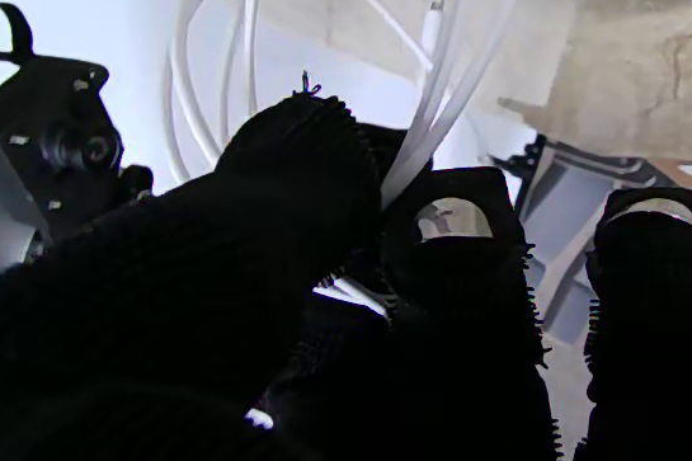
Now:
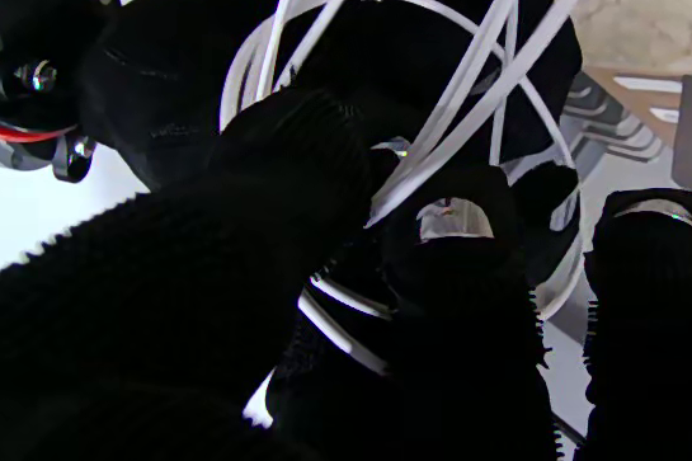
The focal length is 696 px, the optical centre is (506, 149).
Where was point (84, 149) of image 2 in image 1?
hidden
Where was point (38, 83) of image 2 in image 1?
hidden
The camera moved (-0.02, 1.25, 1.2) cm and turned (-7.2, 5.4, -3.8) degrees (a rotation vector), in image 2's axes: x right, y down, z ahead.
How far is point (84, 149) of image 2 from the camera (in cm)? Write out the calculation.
Match in image 1: hidden, so can't triangulate
Estimated depth ≈ 22.2 cm
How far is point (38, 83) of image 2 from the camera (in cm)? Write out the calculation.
Match in image 1: hidden, so can't triangulate
Estimated depth ≈ 19.6 cm
